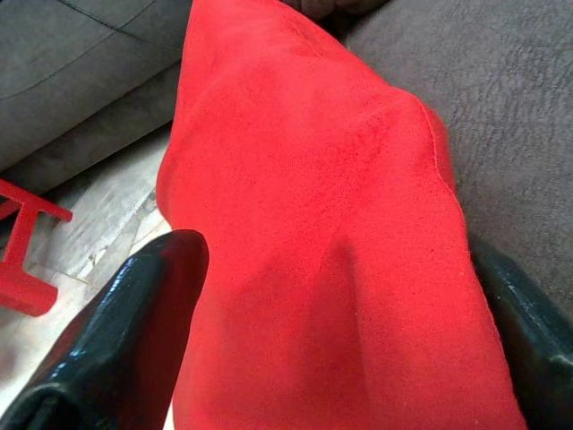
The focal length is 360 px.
Q: Of point (502, 128) and point (513, 25), which lies nearer to the camera?
A: point (502, 128)
Q: distance from camera to point (430, 98)? Give it in cm. Number only.
A: 16.0
Q: How far is point (94, 57) from me, looking through this camera? Give it in cm. Number only.
A: 76.7
Q: Not the pixel distance, the real one: how far is point (430, 98) from point (403, 146)? Give it in cm. Number only.
A: 8.0
Q: What is the direct line distance between point (243, 215) and point (502, 128)? Give it in cm. Number only.
A: 10.4
